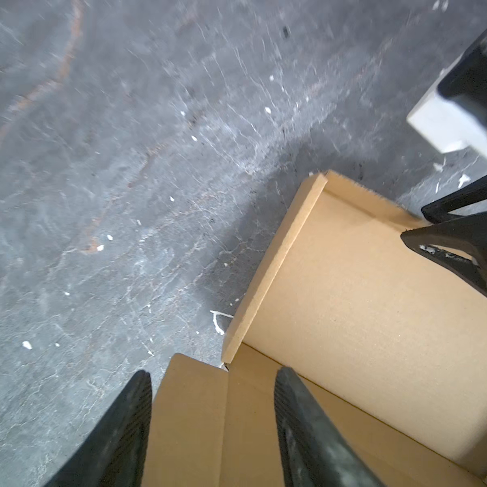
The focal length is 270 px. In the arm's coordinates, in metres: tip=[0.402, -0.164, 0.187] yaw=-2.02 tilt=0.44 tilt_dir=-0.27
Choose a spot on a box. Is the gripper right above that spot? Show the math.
Box: at (453, 401)
Where the gripper would land: (227, 280)
Offset right in the image: about 0.210 m
Offset up in the image: about -0.105 m
Image right, in the arm's axes = (cos(yaw), sin(yaw)) = (cos(-2.02), sin(-2.02)) = (-0.434, -0.901)
Image up, in the arm's axes = (-sin(yaw), cos(yaw)) = (0.901, -0.434)
Move = offset right * image right + offset up * image up = 0.210 * (-0.434, -0.901) + (-0.105) * (0.901, -0.434) = (-0.186, -0.144) m
Goal = tip + move = (0.402, -0.164) + (-0.186, -0.144) = (0.216, -0.308) m
Length of the move = sqrt((-0.186)^2 + (-0.144)^2) = 0.235 m
Lined up (within 0.02 m)? 0.235 >= 0.02, so no
